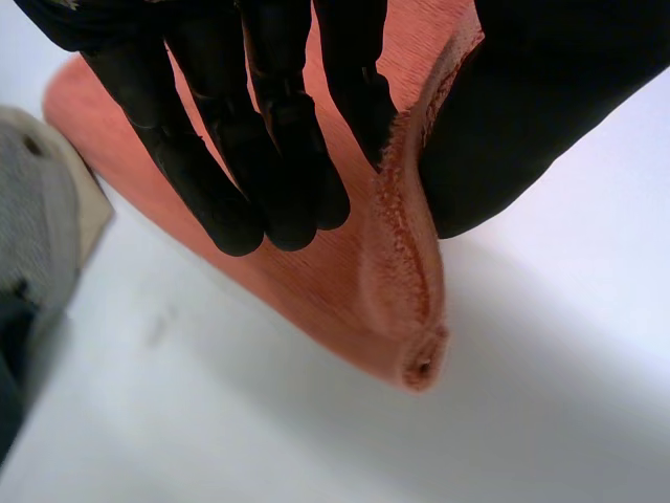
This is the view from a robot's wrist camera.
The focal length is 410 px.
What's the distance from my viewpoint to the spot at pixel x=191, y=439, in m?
0.244m
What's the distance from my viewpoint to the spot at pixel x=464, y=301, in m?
0.234m
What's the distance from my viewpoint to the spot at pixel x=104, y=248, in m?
0.286m
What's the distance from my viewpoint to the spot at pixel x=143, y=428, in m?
0.252m
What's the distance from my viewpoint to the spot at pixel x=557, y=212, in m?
0.236m
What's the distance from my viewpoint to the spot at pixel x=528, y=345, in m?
0.223m
